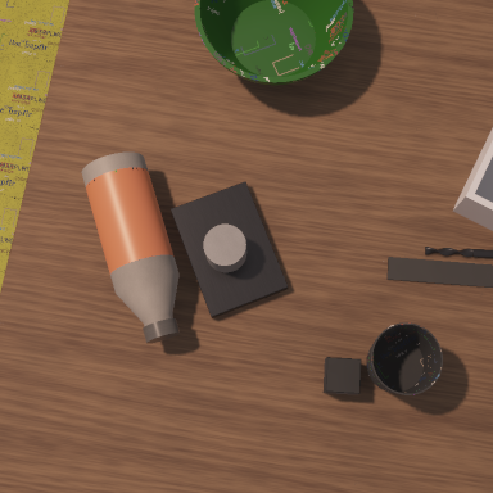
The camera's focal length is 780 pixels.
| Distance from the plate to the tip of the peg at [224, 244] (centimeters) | 3.2 |
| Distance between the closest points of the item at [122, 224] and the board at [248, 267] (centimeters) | 1.2 |
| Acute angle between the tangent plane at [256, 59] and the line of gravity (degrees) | 90 |
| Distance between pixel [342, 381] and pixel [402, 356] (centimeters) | 6.8 |
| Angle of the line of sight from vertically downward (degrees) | 13 |
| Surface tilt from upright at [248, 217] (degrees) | 90 |
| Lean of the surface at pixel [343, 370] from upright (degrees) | 90 |
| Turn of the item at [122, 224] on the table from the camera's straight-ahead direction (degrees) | 12 |
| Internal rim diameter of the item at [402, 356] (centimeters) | 5.7 |
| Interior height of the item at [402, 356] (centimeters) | 5.6 |
